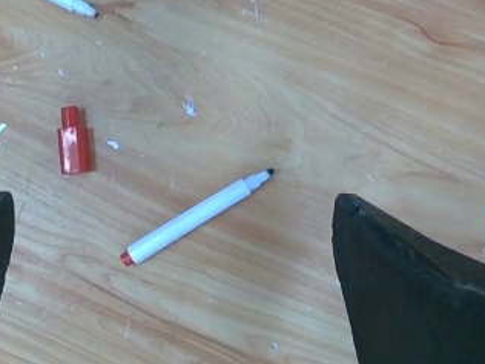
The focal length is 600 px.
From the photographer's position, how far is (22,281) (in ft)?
0.984

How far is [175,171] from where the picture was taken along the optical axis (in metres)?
0.300

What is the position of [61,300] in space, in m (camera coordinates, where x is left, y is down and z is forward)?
(0.091, 0.060, 0.300)

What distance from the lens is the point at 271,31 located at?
30.0cm

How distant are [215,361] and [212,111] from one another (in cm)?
12.3

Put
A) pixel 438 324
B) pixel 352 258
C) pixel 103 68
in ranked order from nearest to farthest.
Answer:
pixel 438 324 < pixel 352 258 < pixel 103 68

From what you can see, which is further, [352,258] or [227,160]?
[227,160]

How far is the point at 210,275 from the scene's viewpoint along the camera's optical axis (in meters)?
0.301

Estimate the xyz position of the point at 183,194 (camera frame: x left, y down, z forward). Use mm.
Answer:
(30, 6, 300)

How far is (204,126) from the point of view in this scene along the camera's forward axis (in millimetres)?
300

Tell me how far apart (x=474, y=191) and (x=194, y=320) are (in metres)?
0.150

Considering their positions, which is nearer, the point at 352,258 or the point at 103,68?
the point at 352,258

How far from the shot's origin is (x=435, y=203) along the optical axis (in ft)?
0.992

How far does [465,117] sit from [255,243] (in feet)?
0.393

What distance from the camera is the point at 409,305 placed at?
0.108 metres

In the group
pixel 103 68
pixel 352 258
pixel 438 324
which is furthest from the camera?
pixel 103 68

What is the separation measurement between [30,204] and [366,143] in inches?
6.78

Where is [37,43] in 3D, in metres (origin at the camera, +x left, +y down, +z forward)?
(0.107, -0.072, 0.298)

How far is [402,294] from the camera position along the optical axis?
0.111 metres

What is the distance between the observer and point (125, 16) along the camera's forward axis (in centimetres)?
29.9

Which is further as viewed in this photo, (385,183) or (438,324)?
(385,183)

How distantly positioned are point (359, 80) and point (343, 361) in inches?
5.39

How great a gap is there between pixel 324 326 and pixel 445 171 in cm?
9.6
